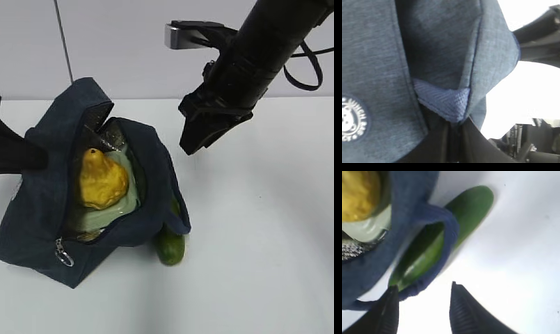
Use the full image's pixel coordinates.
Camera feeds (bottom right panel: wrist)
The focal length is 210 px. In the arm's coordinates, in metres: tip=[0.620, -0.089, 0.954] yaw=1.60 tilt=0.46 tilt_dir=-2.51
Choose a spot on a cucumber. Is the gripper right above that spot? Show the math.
Cucumber: pixel (463, 214)
Where the gripper would land: (454, 269)
Gap right in the image ~ 0.013 m
Gap up in the image ~ 0.070 m
Image right, in the arm's axes = (cos(yaw), sin(yaw)) = (cos(1.60), sin(1.60)) = (-0.029, 1.000)
Image up, in the arm's axes = (-sin(yaw), cos(yaw)) = (-1.000, -0.029)
Move = gap right * image right + gap up * image up = 0.013 * (-0.029, 1.000) + 0.070 * (-1.000, -0.029) = (-0.070, 0.011) m
Goal = tip + move = (0.620, -0.089) + (-0.070, 0.011) = (0.550, -0.078) m
Length of the move = sqrt((-0.070)**2 + 0.011**2) = 0.071 m
Lined up (within 0.02 m)? 0.071 >= 0.02, so no
